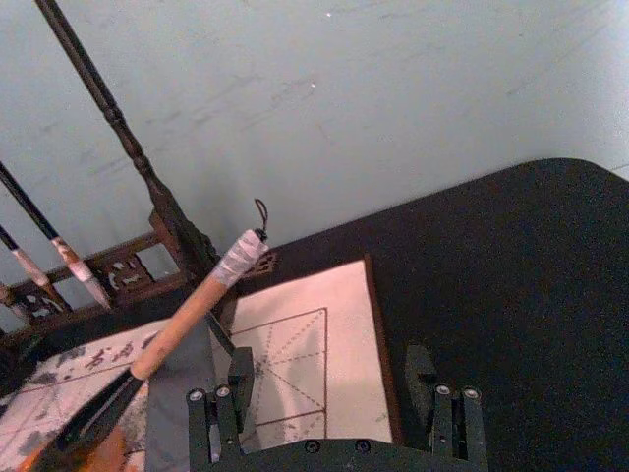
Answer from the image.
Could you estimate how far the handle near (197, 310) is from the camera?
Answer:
22.2 centimetres
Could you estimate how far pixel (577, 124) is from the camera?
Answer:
39.3 centimetres
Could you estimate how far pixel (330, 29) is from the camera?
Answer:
35.8 centimetres
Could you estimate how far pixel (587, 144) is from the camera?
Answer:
40.2 centimetres
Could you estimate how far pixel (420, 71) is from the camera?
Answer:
37.4 centimetres
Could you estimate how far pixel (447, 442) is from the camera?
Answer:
11.7 centimetres
